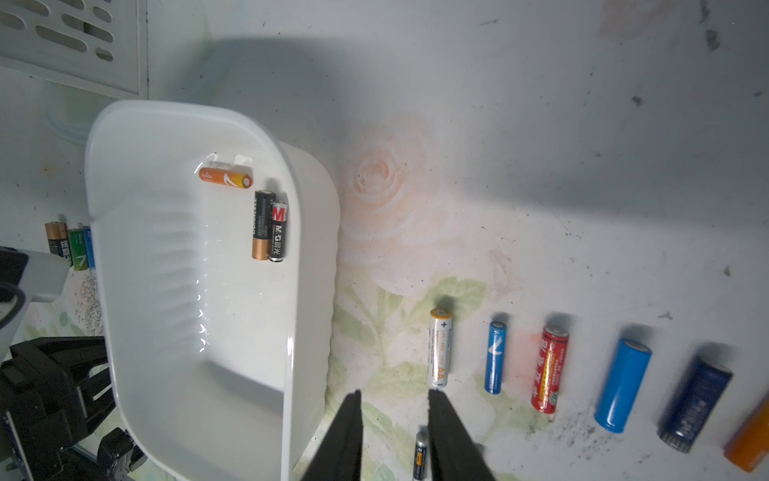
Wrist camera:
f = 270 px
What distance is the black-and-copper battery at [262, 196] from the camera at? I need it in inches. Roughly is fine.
8 inches.
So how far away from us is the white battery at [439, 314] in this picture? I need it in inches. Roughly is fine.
7 inches.
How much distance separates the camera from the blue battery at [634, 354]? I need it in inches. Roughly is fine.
6 inches.
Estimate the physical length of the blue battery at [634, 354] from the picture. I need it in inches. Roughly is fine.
2 inches.
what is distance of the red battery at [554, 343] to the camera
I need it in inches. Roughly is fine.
6 inches.
